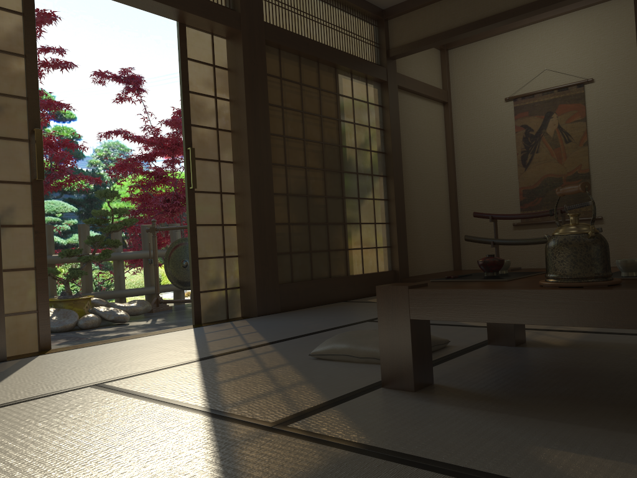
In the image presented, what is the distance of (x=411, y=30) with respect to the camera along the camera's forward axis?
5.73m

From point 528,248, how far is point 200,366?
16.1 ft

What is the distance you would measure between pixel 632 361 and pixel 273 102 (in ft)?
11.2

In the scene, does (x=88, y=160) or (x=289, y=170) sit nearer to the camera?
(x=289, y=170)

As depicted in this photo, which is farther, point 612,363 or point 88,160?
point 88,160

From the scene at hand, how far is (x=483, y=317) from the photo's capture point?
1.65m

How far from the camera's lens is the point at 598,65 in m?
5.82

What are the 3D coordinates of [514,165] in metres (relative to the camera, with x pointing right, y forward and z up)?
(2.28, 6.43, 0.86)

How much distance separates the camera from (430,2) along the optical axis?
552 centimetres

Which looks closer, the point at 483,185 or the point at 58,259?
the point at 58,259

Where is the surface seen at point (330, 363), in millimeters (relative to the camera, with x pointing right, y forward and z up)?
(51, 2340, -529)

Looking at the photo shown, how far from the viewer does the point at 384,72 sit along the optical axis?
5.80m

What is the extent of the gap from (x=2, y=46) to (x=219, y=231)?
185 cm

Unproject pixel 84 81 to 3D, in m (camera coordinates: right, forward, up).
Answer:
(-4.15, 9.80, 2.80)

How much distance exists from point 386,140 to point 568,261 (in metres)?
4.46

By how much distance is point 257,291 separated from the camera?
4267 millimetres

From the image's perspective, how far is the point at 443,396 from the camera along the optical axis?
1742 millimetres

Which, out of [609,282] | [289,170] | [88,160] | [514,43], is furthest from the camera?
[88,160]

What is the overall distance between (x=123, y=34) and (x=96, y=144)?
2.17 metres

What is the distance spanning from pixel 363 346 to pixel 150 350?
1.27m

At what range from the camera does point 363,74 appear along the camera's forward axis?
5.58 meters

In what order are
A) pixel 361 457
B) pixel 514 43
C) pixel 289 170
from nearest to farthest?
pixel 361 457, pixel 289 170, pixel 514 43

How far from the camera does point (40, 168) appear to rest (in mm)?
3224
